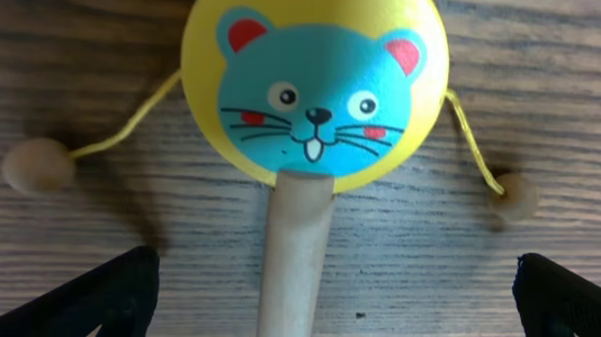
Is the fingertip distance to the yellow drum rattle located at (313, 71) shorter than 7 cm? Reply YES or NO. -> YES
